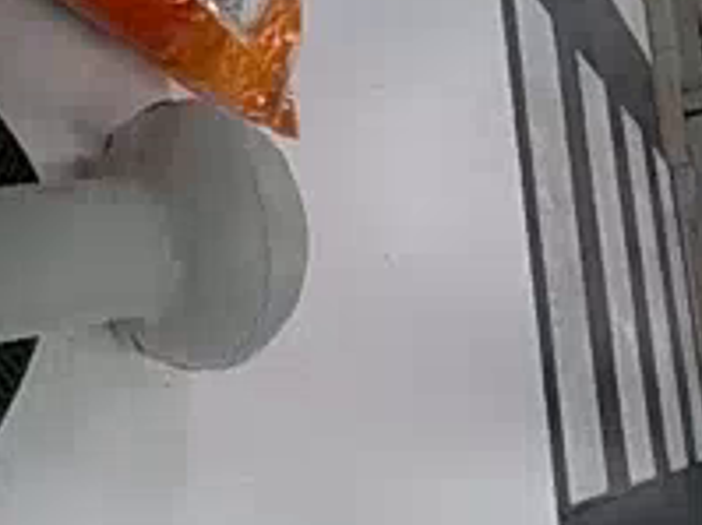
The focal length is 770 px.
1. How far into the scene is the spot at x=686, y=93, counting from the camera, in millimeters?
6361 millimeters
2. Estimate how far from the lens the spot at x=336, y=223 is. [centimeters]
32.7 centimeters
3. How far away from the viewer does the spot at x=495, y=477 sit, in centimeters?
42.8 centimeters
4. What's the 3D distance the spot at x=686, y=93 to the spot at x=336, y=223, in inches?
264.0 inches
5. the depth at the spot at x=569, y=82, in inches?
147.6 inches
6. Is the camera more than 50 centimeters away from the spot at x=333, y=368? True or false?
false
